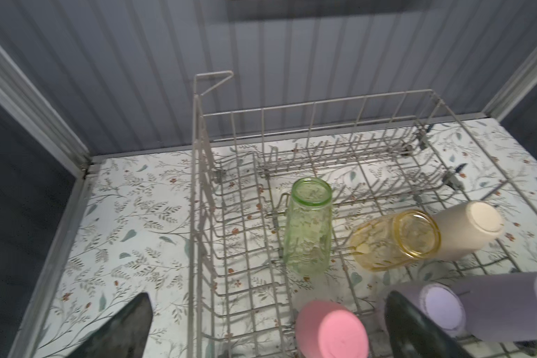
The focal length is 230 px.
> If a push sent the pink cup at [331, 336] sliding away from the beige cup at [470, 224], which direction would it head from the camera's viewpoint, right or left?
1: right
2: left
2
> If the next step is grabbing the pink cup at [331, 336], which way, right or left in the camera image, should the gripper head?
1: right
2: left
1
> Suppose the photo is turned upside down. Does the pink cup at [331, 336] end up nearer the bottom than the beige cup at [470, 224]?
1: yes
2: no
2
